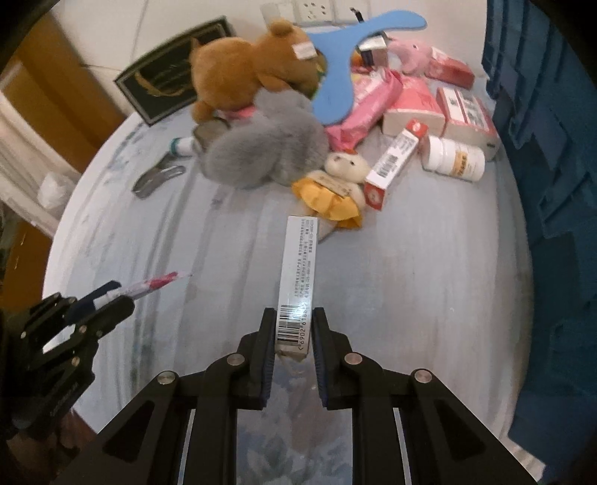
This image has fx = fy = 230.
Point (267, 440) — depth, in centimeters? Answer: 16.7 centimeters
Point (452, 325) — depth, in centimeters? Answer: 18.2 centimeters
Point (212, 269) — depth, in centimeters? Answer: 23.5 centimeters
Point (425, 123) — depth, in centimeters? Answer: 23.1 centimeters
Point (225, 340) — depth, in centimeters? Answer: 20.7 centimeters
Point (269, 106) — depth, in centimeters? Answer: 23.0 centimeters
